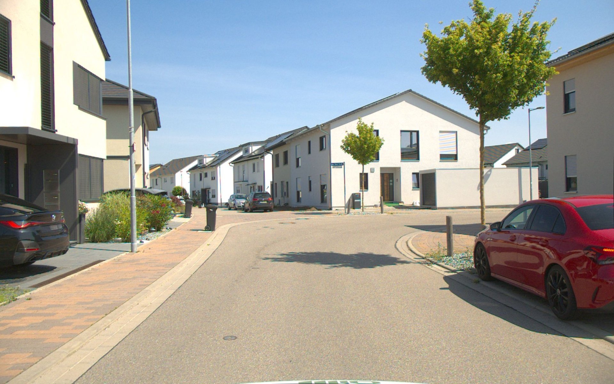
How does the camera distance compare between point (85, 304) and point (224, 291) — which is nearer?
point (85, 304)

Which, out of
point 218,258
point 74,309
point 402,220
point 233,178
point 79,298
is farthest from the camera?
point 233,178

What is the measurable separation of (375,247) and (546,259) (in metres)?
8.03

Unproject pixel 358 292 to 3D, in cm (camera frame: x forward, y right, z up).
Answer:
(805, 73, -153)

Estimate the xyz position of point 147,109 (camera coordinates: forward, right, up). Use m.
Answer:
(28.30, -9.03, 4.16)

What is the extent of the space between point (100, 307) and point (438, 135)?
36.3 metres

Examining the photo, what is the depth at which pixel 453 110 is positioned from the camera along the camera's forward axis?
40534 mm

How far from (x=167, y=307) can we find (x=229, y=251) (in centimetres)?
646

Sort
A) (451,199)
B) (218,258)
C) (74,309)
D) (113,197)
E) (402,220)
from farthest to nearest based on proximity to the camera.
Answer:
(451,199) > (402,220) > (113,197) > (218,258) > (74,309)

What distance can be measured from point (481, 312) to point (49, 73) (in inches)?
552

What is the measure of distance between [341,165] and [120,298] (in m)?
24.1

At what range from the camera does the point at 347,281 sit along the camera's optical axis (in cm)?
904

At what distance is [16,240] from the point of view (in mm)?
8414

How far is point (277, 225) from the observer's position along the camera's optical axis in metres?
22.9

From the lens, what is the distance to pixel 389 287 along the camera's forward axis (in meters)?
8.46

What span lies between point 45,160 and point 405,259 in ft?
31.8

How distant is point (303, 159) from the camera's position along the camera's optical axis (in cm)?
4475

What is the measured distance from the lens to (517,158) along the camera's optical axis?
79.7 meters

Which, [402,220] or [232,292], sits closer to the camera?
[232,292]

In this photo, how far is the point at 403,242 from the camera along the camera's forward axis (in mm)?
15958

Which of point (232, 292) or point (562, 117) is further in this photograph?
point (562, 117)

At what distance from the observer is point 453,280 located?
914 centimetres

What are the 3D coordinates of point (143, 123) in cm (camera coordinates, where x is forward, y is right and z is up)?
(2825, -920, 341)
